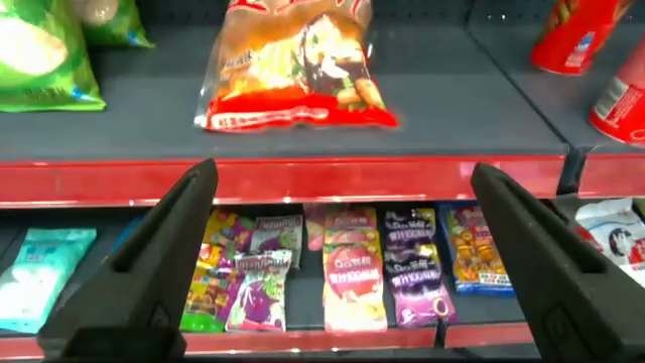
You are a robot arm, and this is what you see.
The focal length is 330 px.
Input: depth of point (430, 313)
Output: approx. 60.0 cm
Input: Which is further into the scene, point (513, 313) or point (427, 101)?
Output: point (513, 313)
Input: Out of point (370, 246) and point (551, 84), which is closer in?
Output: point (551, 84)
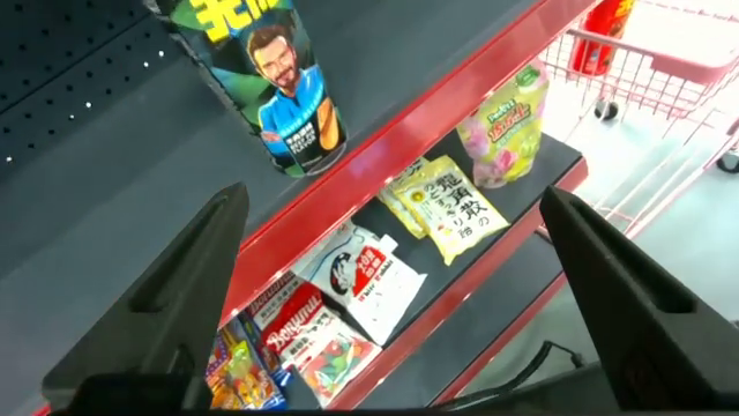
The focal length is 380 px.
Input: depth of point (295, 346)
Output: approx. 62.6 cm
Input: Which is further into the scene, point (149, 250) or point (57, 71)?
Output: point (57, 71)
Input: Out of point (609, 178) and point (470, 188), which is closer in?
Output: point (470, 188)
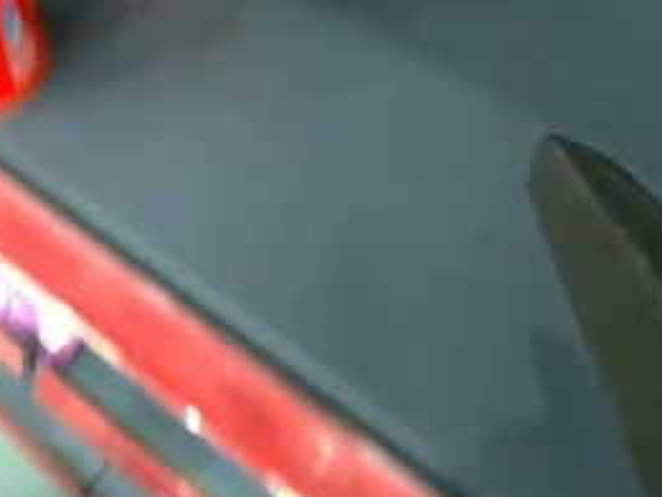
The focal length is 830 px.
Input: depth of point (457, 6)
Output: approx. 36.6 cm
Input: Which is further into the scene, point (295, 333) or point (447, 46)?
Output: point (447, 46)
